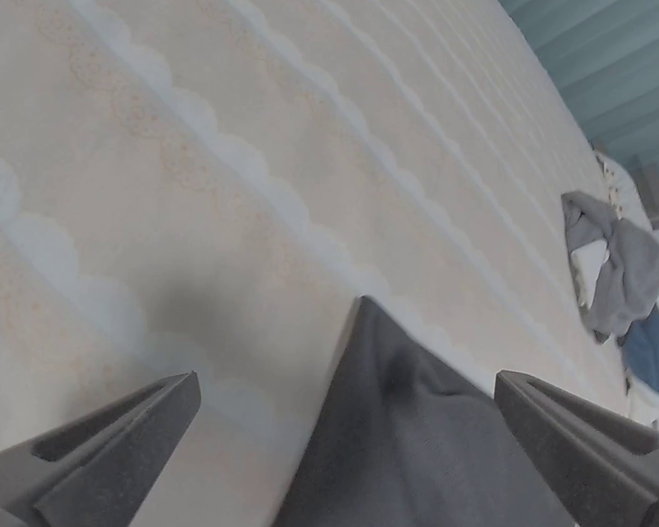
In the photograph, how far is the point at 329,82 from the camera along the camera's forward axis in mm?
175

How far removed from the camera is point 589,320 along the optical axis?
354 mm

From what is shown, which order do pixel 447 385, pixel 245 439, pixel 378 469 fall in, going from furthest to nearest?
pixel 447 385, pixel 378 469, pixel 245 439

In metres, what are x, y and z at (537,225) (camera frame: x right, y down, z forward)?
(0.237, -0.038, 0.327)

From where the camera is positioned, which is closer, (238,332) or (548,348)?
(238,332)

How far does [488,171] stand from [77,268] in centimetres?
31.1

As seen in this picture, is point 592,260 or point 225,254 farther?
point 592,260

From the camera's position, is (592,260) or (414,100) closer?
(414,100)

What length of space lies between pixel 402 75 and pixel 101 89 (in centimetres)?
21.1

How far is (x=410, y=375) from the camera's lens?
155 millimetres

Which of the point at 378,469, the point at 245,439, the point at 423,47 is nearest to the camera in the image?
the point at 245,439

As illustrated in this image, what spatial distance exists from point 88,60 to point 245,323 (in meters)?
0.125

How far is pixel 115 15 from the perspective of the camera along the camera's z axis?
10.5 centimetres

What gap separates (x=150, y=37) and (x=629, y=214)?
1.239 m

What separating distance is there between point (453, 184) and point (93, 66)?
233mm

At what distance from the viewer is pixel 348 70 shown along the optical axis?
188mm

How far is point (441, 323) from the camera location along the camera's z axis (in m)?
0.188

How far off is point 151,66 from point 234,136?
0.049 metres

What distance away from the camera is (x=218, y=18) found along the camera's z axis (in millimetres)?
137

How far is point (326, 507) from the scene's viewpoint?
116 millimetres

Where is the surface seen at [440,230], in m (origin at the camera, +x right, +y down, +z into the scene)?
(0.073, -0.021, 0.206)

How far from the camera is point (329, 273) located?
149mm

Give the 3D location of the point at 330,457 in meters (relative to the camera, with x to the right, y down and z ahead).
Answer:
(0.000, 0.080, 0.125)
